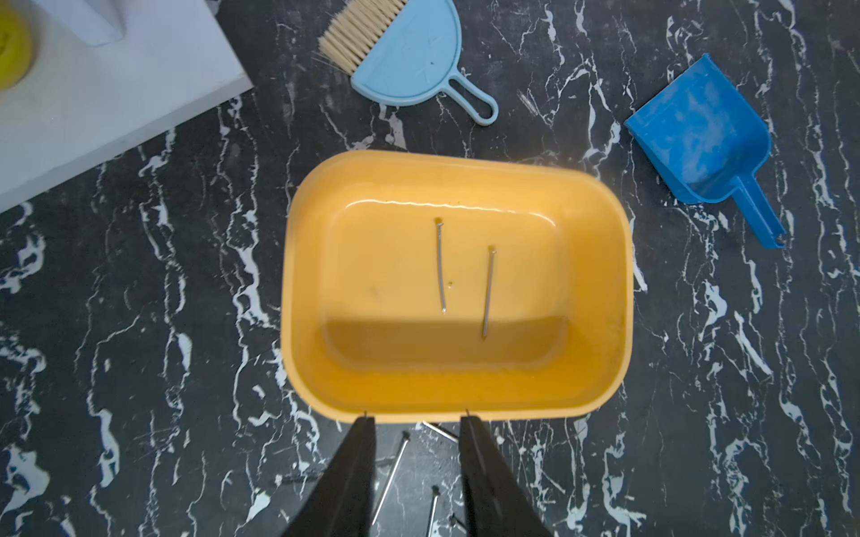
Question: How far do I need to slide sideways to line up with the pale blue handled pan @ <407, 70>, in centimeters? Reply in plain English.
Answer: To line the gripper up with the pale blue handled pan @ <407, 70>, it needs to move 1.1 centimeters left.

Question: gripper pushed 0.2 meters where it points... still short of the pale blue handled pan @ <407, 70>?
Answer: Yes

